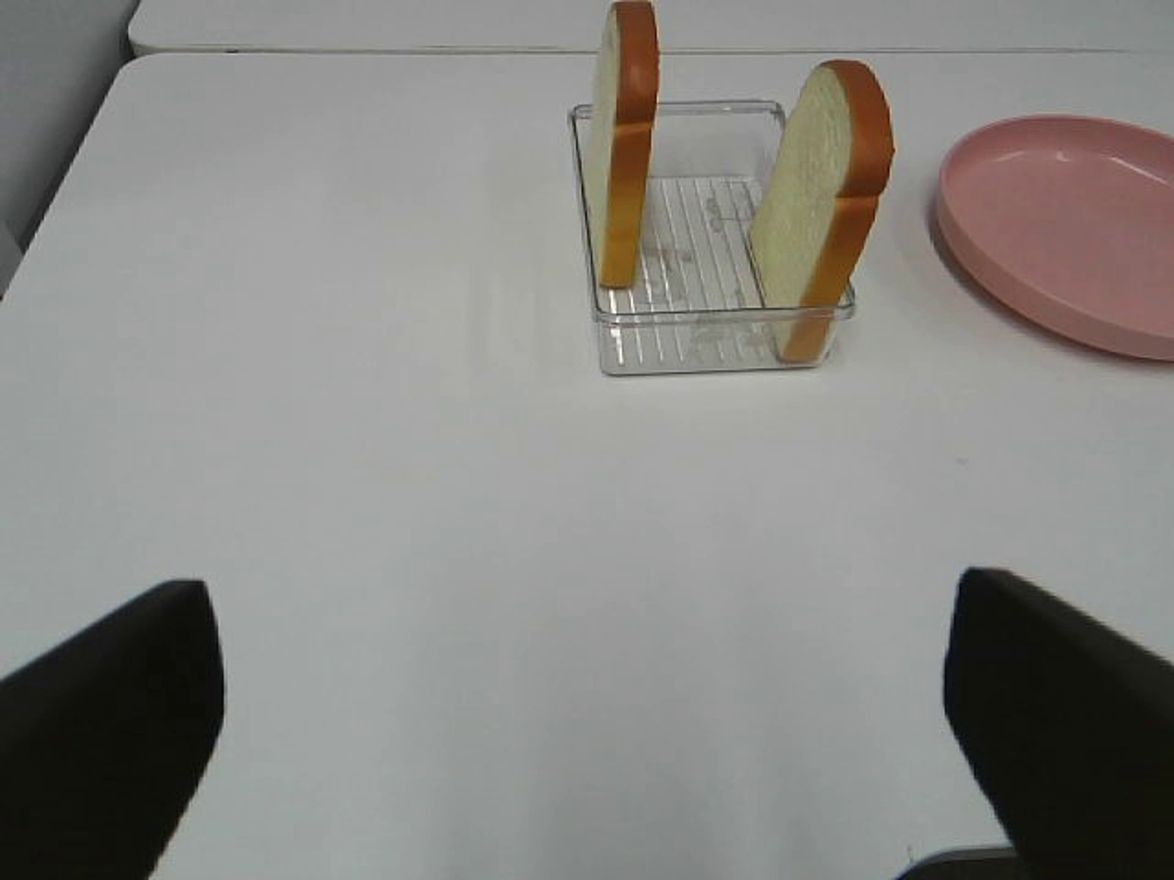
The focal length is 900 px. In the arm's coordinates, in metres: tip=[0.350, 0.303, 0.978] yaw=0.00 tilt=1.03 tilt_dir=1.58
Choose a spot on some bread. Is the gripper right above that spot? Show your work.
Bread: at (820, 193)
Where the gripper would land: below the picture
Error right in the picture ≈ 0.117 m
Error up in the picture ≈ 0.298 m
Picture right, in the arm's axes = (cos(yaw), sin(yaw)) = (cos(0.00), sin(0.00)) = (1.000, 0.000)
Picture up, in the arm's axes = (-sin(yaw), cos(yaw)) = (0.000, 1.000)
Move = error right × picture right + error up × picture up = 0.117 × (1.000, 0.000) + 0.298 × (0.000, 1.000) = (0.117, 0.298) m
Goal = tip + move = (0.350, 0.303) + (0.117, 0.298) = (0.467, 0.601) m
Length of the move = √(0.117² + 0.298²) = 0.320 m
Lined up (within 0.02 m)? 0.320 ≥ 0.02, so no
